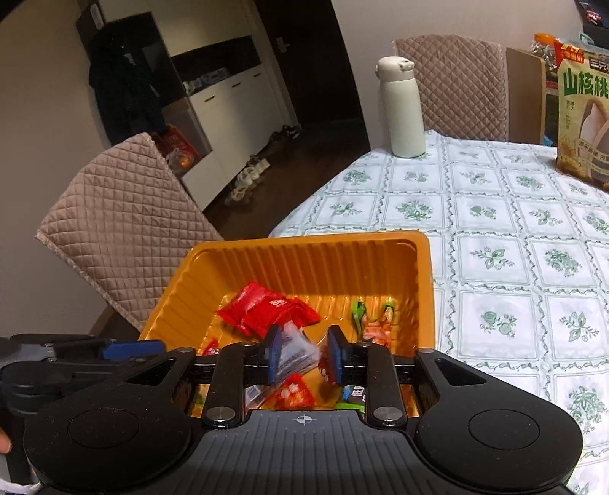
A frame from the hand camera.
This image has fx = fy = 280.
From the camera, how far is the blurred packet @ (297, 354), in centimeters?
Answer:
24.5 centimeters.
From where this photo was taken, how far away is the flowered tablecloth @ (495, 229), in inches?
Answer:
11.9 inches.
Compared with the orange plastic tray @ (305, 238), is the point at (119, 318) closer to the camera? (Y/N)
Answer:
N.
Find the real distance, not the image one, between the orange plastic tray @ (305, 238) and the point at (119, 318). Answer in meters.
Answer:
1.901 meters.
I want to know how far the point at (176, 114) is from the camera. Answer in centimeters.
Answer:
178.3 centimeters.
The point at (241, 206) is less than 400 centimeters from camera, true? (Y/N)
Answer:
Y.
